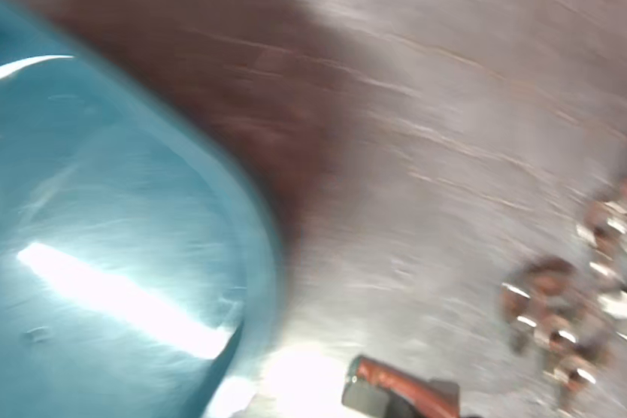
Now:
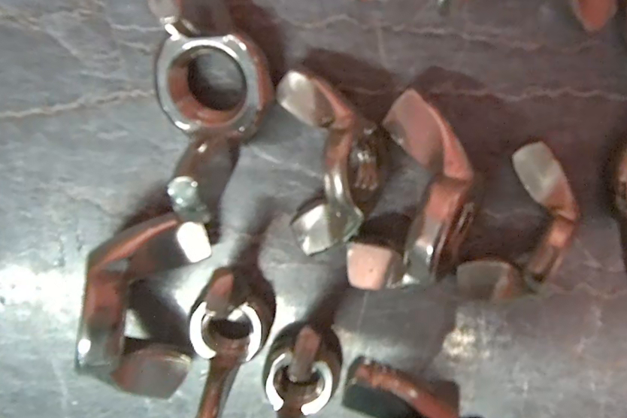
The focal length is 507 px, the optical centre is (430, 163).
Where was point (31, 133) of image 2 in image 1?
[509, 212]
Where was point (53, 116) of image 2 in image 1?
[522, 209]
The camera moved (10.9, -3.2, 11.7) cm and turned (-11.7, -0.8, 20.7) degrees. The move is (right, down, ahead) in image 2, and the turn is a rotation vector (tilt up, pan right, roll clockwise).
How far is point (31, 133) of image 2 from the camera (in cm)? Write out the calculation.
In image 1: (509, 212)
Lens distortion: small
Without the rotation = (509, 212) rotated by (11.7, 0.8, -20.7) degrees = (510, 78)
Parallax in x = 510 - 31 = 479 px
Pixels from centre = 510 - 430 = 80 px
Depth = (focal length * move right - pixels from centre * move ahead) / parallax = (507 * 10.9 - 80 * 11.7) / 479 = (5526.3 - 936) / 479 = 4590.3 / 479 = 9.6 cm
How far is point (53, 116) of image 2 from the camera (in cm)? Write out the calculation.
In image 1: (522, 209)
Lens distortion: small
Without the rotation = (522, 209) rotated by (11.7, 0.8, -20.7) degrees = (522, 70)
Parallax in x = 522 - 53 = 469 px
Pixels from centre = 522 - 430 = 92 px
Depth = (focal length * move right - pixels from centre * move ahead) / parallax = (507 * 10.9 - 92 * 11.7) / 469 = (5526.3 - 1076.4) / 469 = 4449.9 / 469 = 9.5 cm
